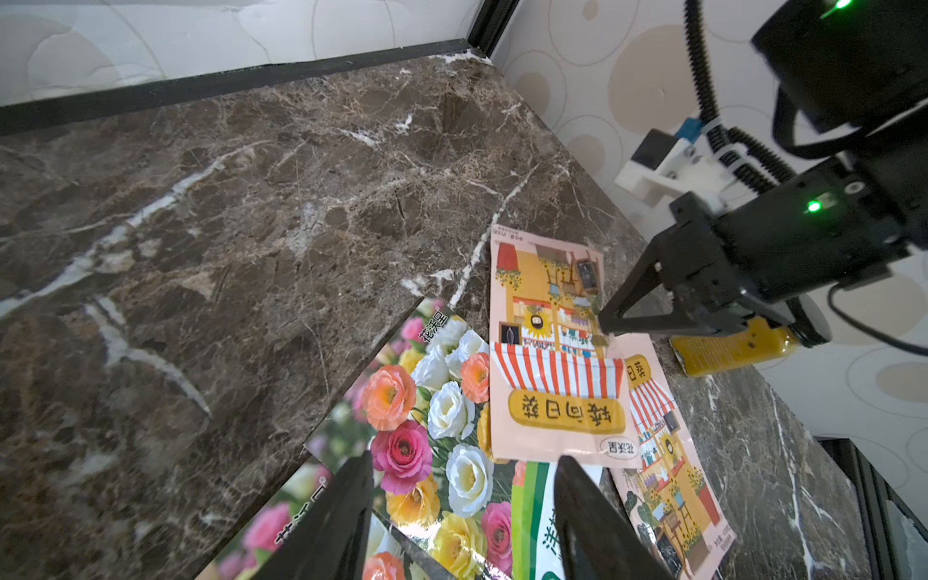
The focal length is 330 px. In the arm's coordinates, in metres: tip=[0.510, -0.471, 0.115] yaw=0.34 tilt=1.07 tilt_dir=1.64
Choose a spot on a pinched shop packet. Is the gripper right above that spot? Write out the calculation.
Pinched shop packet: pixel (552, 361)
Going straight down, the gripper lands at: (380, 483)
Gap right in the picture ≈ 0.124 m
Gap up in the picture ≈ 0.079 m
Picture right, in the arm's axes = (cos(yaw), sin(yaw)) = (cos(0.34), sin(0.34)) = (0.943, 0.333)
Picture up, in the arm's axes = (-sin(yaw), cos(yaw)) = (-0.333, 0.943)
Move = gap right × picture right + gap up × picture up = 0.124 × (0.943, 0.333) + 0.079 × (-0.333, 0.943) = (0.091, 0.116) m
Goal = tip + move = (0.510, -0.471) + (0.091, 0.116) = (0.601, -0.355) m
Distance to move = √(0.091² + 0.116²) = 0.147 m
Lined up (within 0.02 m)? 0.147 ≥ 0.02, so no
